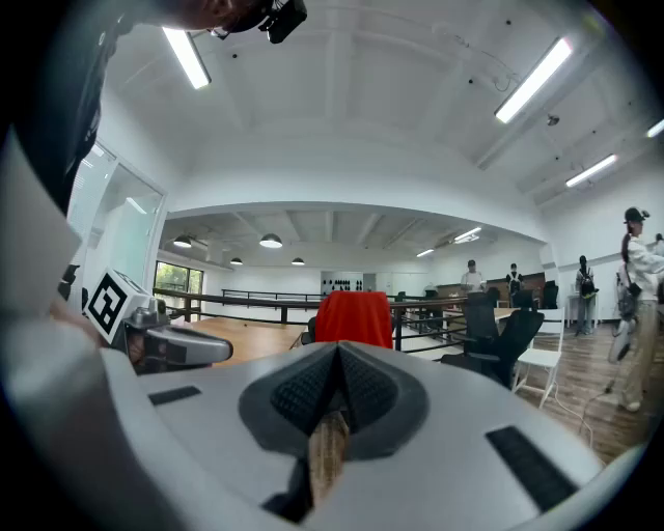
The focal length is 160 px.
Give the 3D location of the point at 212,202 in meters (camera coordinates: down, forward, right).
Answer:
(-0.894, 1.818, -1.808)

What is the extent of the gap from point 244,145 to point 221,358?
3181 mm

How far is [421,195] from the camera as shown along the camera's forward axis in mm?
2014

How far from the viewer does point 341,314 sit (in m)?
0.744

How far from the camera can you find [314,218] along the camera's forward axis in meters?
5.664

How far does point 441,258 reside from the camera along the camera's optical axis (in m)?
6.572

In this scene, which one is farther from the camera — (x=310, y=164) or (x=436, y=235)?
(x=436, y=235)

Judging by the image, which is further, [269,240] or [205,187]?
[269,240]

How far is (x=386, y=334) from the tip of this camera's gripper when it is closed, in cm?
77.6

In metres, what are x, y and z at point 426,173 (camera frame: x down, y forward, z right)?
(-1.468, 2.112, 1.449)

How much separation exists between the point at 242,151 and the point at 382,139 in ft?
7.772

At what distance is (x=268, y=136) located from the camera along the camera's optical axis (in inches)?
82.10

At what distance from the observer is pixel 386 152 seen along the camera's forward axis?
7.042 feet

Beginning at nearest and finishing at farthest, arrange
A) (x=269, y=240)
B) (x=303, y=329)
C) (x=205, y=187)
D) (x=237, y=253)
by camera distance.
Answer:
(x=303, y=329) → (x=205, y=187) → (x=269, y=240) → (x=237, y=253)

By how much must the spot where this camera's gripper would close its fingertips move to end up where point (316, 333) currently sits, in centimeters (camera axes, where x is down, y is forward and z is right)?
(31.6, 68.3, -10.1)

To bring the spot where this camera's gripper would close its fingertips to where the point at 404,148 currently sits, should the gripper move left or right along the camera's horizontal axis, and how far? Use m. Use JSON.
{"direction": "right", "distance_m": 1.148}

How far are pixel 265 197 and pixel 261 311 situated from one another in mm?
6216

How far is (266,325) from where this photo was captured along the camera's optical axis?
1467 millimetres

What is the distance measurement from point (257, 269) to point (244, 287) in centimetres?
109.8

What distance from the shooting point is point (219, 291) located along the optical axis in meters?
6.463

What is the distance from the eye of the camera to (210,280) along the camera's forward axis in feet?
21.082

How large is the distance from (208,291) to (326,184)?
7.971 m

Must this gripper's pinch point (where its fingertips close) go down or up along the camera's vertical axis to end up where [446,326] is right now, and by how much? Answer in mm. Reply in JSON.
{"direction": "down", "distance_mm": 1205}

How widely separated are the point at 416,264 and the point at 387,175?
605.0 centimetres

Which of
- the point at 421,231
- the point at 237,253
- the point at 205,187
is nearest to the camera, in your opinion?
the point at 205,187

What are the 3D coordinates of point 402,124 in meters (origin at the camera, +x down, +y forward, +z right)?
(-2.383, 2.019, 1.105)

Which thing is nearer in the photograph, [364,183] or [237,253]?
[364,183]
